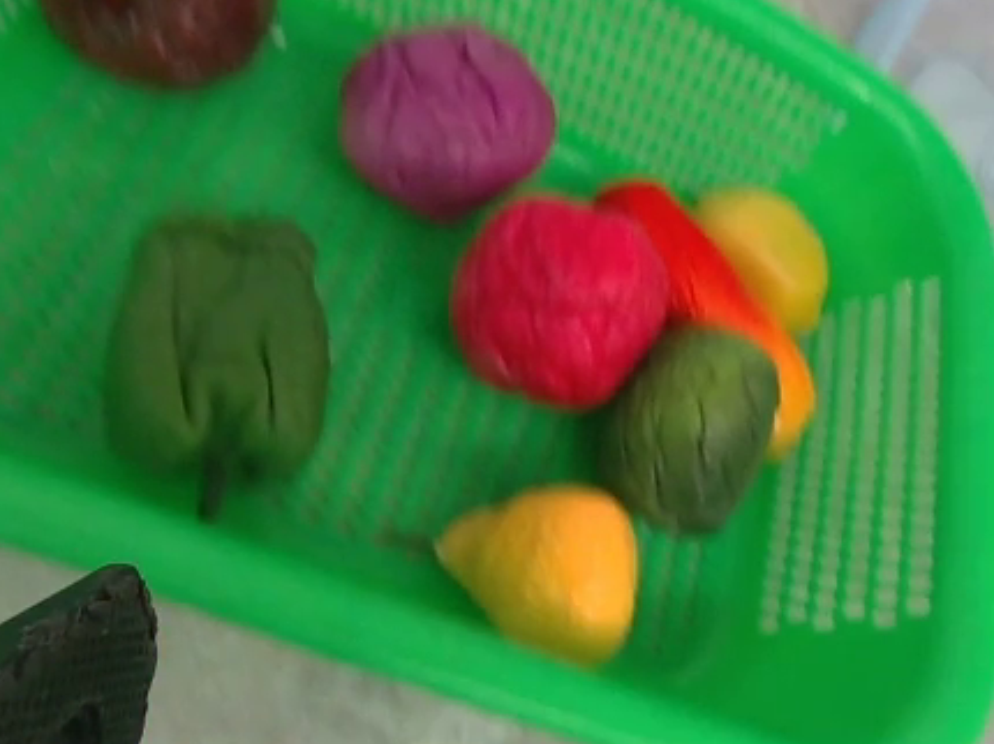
Would a robot that believes the green pepper at [213, 350] is further right than the yellow-orange pear at [551, 567] in this view be mistaken? Yes
Which direction, right or left as seen in the image, should the yellow-orange pear at [551, 567] be nudged to get it farther from the green pepper at [213, 350]? Right
